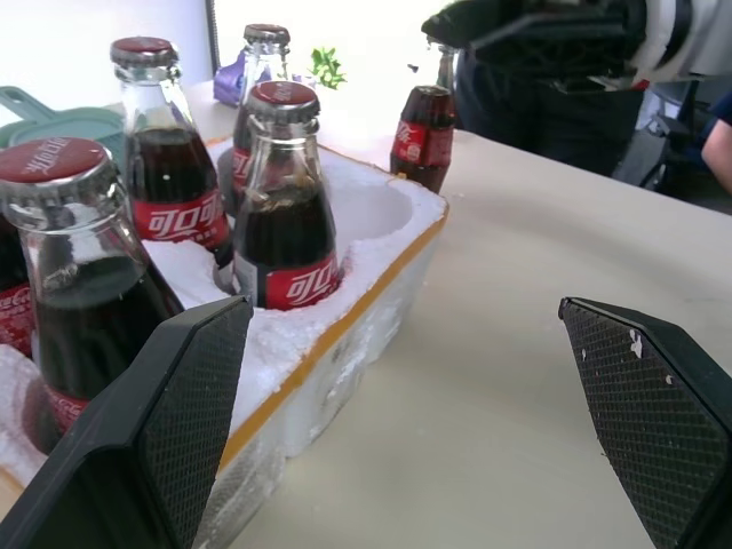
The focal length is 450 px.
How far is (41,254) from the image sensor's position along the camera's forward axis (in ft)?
0.392

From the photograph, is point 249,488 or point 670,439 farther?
point 249,488

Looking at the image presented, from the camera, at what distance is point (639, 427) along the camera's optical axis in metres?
0.074

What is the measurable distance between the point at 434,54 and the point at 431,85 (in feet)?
0.077

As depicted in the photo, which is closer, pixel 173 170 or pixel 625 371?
pixel 625 371

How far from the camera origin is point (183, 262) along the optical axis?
0.730 ft

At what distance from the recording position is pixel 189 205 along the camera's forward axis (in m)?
0.234

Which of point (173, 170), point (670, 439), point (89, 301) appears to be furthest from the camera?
point (173, 170)

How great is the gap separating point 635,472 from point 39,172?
145mm

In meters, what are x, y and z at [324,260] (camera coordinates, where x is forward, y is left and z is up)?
(0.214, 0.019, 0.008)

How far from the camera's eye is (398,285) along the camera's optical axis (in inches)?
10.36

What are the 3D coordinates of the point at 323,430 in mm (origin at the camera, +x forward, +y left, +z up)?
(258, 24, -88)

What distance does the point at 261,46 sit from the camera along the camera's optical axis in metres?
0.269

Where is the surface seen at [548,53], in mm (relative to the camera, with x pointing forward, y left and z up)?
(227, -93, 113)

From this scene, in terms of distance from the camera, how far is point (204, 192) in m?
0.240

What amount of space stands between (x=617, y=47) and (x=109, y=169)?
0.805ft

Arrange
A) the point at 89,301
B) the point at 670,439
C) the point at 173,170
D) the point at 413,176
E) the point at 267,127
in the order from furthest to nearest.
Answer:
the point at 413,176 → the point at 173,170 → the point at 267,127 → the point at 89,301 → the point at 670,439

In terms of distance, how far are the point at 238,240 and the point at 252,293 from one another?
0.082 feet

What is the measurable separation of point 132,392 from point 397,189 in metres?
0.252

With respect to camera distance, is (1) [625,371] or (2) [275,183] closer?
(1) [625,371]

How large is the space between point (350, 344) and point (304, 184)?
0.084 m

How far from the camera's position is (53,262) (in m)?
0.121

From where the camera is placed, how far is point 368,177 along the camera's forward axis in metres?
0.307
